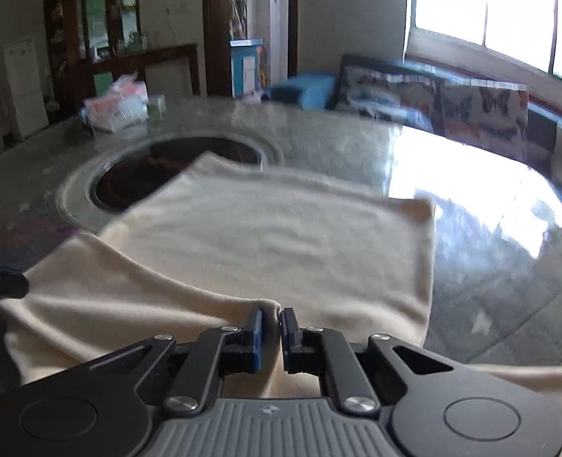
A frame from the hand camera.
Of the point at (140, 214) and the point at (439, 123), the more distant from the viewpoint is the point at (439, 123).
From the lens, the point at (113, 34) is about 250.2 centimetres away.
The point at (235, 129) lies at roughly 49.9 centimetres from the camera.
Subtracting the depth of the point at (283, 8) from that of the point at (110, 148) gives -315.2 centimetres.
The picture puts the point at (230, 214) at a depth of 28.2 centimetres.
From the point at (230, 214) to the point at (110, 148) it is 32.3 centimetres.
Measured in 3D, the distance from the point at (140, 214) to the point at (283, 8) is 465.1 centimetres.
